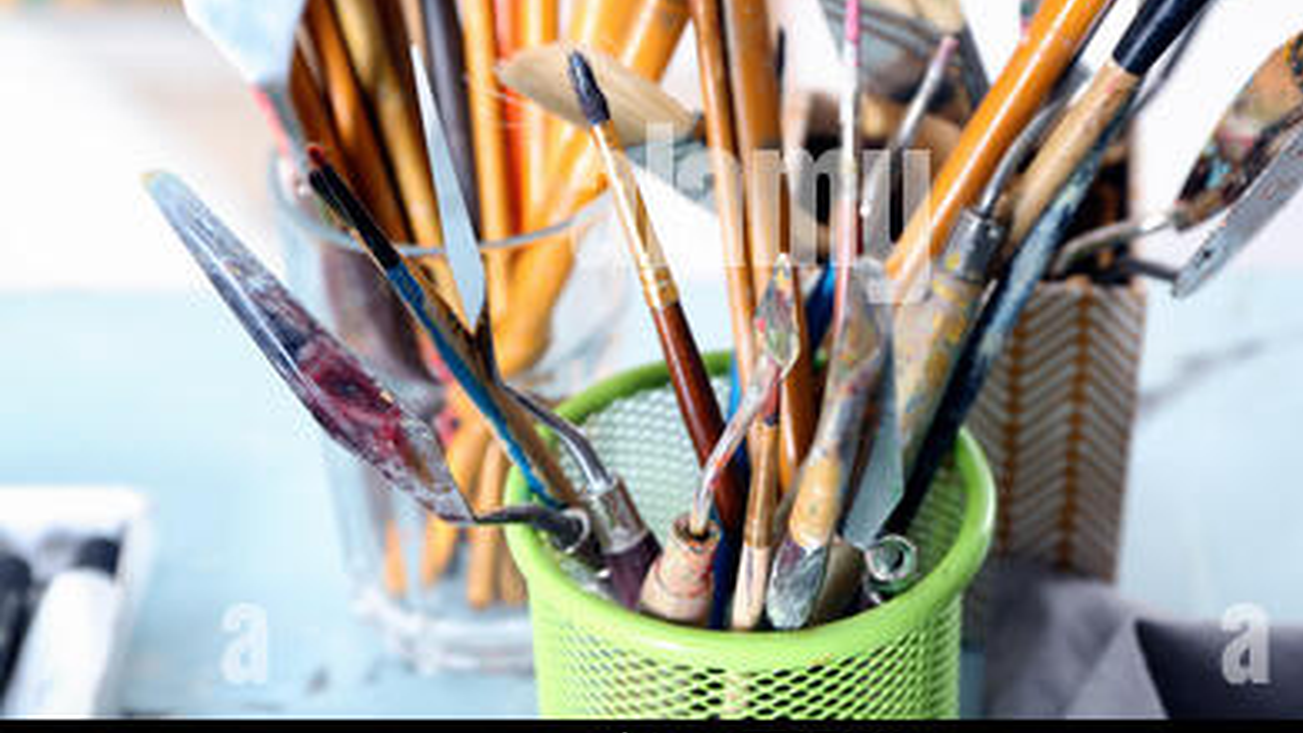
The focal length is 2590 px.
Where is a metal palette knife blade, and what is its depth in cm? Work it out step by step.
Position in the image: (314, 361)
Opposite edges: (148, 178), (464, 521)
Size in pixels = √((464 − 148)² + (521 − 178)²) = 466 px
Real size ≈ 8.9 cm
Depth = focal length × real size / size in pixels = 2590 × 8.9 / 466 = 49.5 cm
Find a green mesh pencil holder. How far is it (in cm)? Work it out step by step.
Position in the image: (744, 664)
Opposite edges: (521, 571), (961, 628)
Size in pixels = √((961 − 521)² + (628 − 571)²) = 444 px
Real size ≈ 9.2 cm
Depth = focal length × real size / size in pixels = 2590 × 9.2 / 444 = 53.7 cm
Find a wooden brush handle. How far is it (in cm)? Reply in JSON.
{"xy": [1074, 1], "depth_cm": 51.8}
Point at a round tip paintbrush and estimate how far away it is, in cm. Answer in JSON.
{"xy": [1151, 41], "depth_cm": 51.2}
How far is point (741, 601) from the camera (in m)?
0.522
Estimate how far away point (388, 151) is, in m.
0.604
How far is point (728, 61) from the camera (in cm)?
54.7
